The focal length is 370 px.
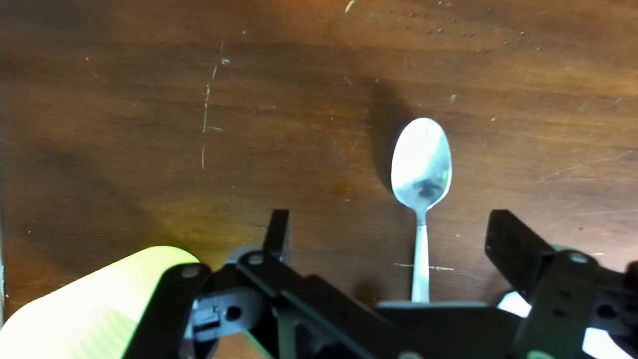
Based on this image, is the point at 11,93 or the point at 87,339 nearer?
the point at 87,339

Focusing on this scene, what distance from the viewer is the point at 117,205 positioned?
0.226 meters

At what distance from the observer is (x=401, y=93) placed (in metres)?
0.210

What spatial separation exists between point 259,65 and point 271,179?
2.62 inches

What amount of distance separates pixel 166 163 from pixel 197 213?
0.036 m

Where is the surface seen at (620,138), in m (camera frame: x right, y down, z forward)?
(0.173, -0.025, 0.212)

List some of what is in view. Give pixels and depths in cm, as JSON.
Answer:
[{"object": "yellow-green cup", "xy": [84, 308], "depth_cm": 14.7}, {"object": "silver spoon", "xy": [421, 164], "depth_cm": 20.8}]

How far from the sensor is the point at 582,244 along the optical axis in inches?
8.86

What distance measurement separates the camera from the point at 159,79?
211mm

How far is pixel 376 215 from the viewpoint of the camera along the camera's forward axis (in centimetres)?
22.4

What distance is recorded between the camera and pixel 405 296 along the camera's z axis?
0.766ft

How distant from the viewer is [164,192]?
224 millimetres

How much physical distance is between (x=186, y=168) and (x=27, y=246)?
117mm

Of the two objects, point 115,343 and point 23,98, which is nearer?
point 115,343

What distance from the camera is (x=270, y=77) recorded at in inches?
8.23

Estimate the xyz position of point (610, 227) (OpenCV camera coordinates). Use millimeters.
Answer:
(176, 27, 223)

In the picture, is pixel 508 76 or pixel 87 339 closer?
pixel 87 339

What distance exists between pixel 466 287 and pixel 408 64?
14.3 centimetres
